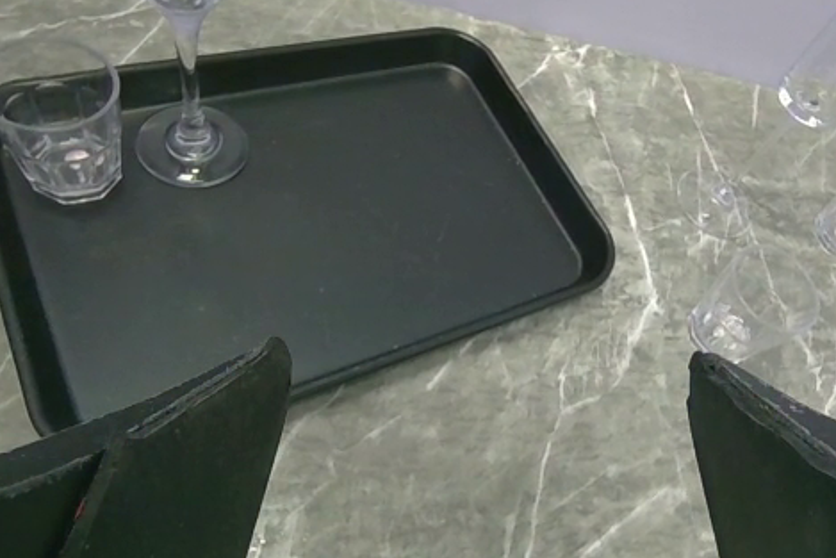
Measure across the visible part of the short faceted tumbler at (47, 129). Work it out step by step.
Real size ≈ 8.8 cm
Opposite edges: (47, 40), (47, 196)
Size in pixels = 196 - 40 = 156 px
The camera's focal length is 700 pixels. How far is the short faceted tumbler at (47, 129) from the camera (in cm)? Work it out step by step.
Depth = focal length × real size / size in pixels = 700 × 8.8 / 156 = 39.5 cm
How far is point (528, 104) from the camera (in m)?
0.56
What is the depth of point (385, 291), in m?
0.43
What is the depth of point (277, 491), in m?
0.35
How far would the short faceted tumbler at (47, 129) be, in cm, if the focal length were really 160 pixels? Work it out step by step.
Depth = focal length × real size / size in pixels = 160 × 8.8 / 156 = 9.0 cm
